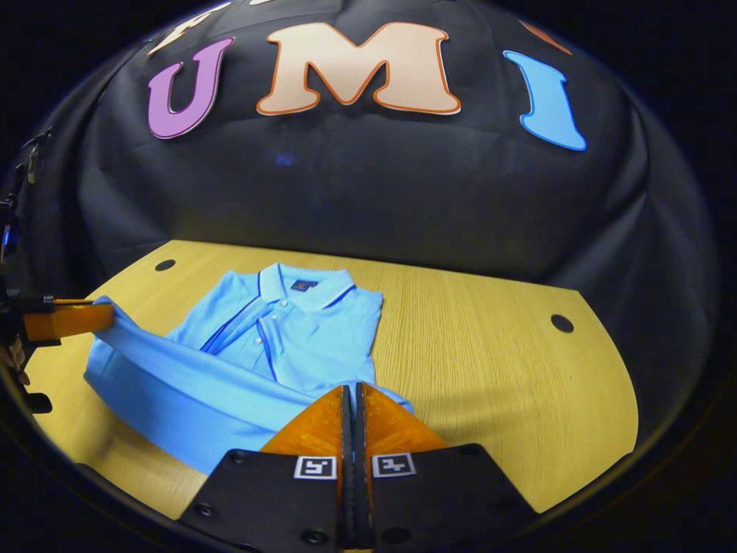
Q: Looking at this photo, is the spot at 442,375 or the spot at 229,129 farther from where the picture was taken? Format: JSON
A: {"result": "spot at 229,129"}
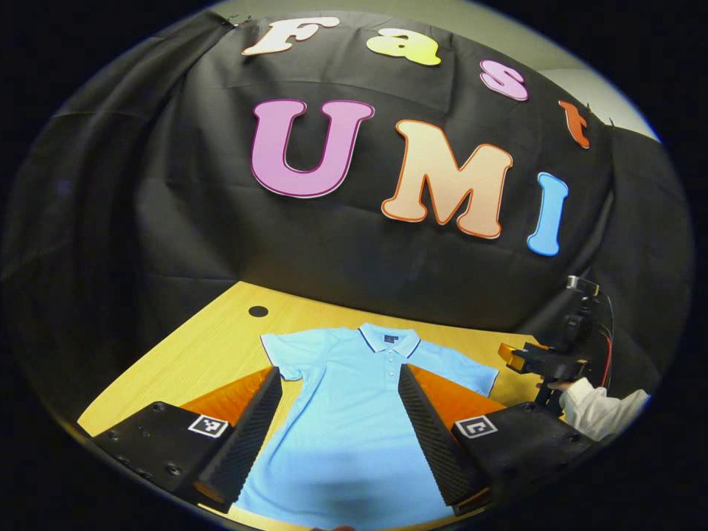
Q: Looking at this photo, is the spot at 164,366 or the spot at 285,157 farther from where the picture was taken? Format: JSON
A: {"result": "spot at 285,157"}
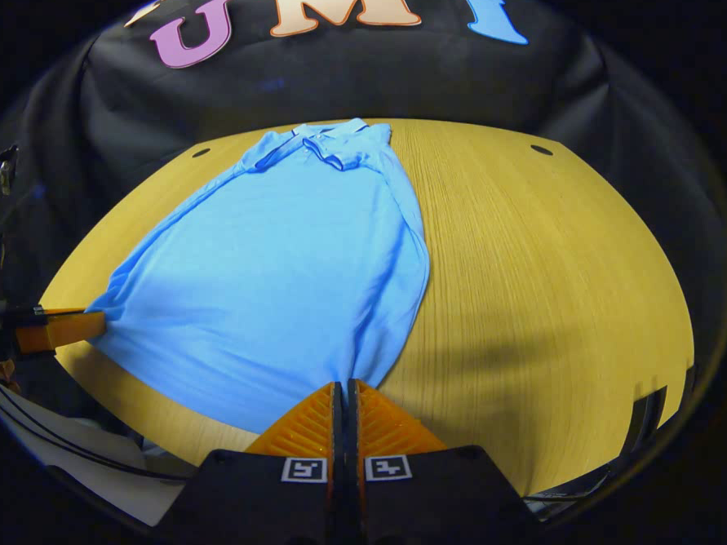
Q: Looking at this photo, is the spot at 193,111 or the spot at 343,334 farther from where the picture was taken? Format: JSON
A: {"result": "spot at 193,111"}
